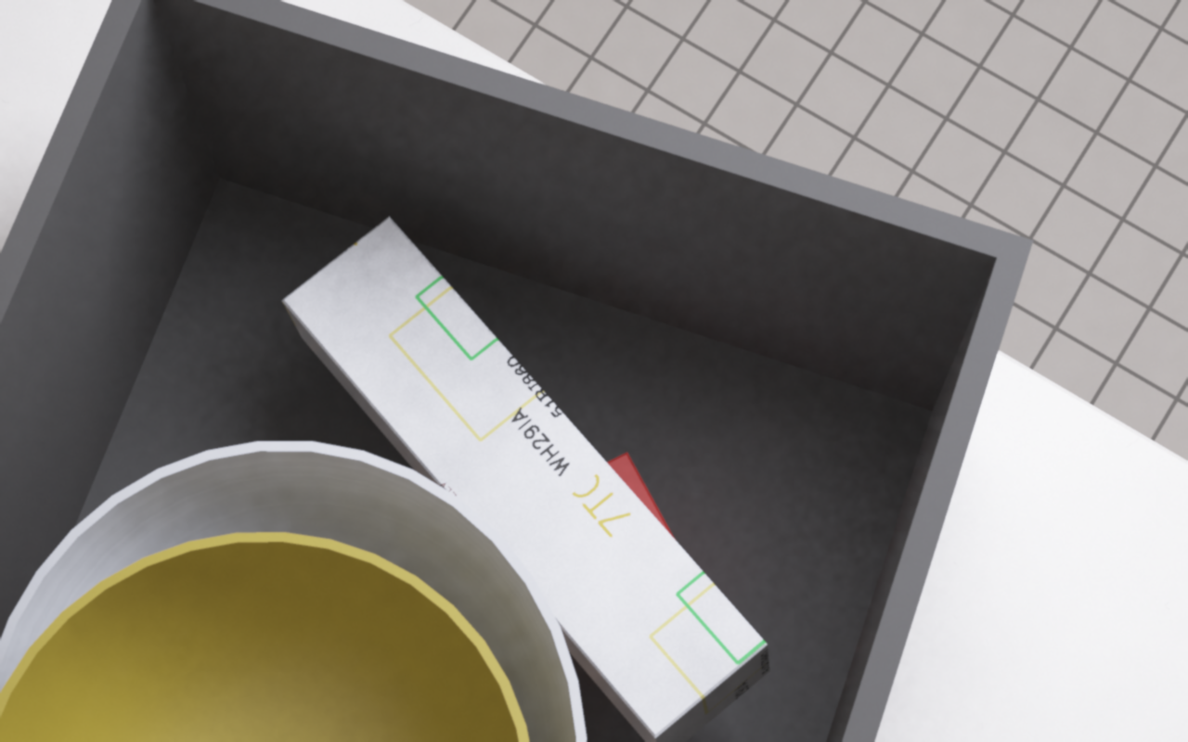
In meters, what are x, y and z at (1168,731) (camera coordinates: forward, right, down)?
(0.941, 0.204, 0.128)

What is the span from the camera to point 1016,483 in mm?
969

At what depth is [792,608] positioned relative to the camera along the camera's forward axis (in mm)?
952

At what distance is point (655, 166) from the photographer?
0.84 metres

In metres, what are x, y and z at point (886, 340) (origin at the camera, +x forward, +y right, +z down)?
(0.919, 0.102, -0.010)

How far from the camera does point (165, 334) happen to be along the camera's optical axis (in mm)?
983

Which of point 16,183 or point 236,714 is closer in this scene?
point 236,714

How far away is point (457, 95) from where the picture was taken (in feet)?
2.76

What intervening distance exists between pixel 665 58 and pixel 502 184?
3.346ft

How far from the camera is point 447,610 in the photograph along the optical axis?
2.590ft

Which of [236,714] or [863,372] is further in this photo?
[863,372]

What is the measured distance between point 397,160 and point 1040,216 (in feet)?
3.37

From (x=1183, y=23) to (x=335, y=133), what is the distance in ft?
3.74

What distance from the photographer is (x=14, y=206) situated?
1002mm

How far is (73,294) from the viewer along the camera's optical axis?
871 mm

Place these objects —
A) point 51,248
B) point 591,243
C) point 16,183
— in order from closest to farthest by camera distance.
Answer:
point 51,248 < point 591,243 < point 16,183

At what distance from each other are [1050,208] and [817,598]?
3.183ft

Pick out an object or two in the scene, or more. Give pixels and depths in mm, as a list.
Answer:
- box (530,485): 878 mm
